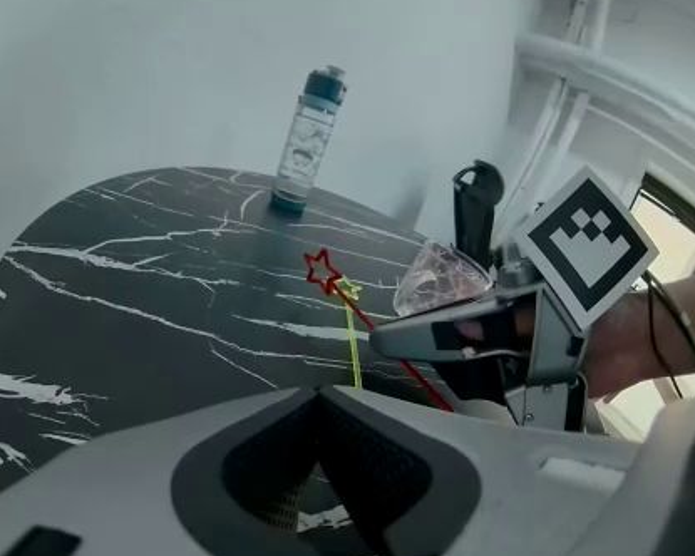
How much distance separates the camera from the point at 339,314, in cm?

26.2 centimeters

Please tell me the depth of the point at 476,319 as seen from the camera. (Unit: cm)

15.1 centimeters

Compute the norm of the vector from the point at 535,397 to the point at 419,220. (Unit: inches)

62.0 inches

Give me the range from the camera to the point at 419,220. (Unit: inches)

63.3 inches

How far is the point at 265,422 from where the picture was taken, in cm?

7.5 centimeters

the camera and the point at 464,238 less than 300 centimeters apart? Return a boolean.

true

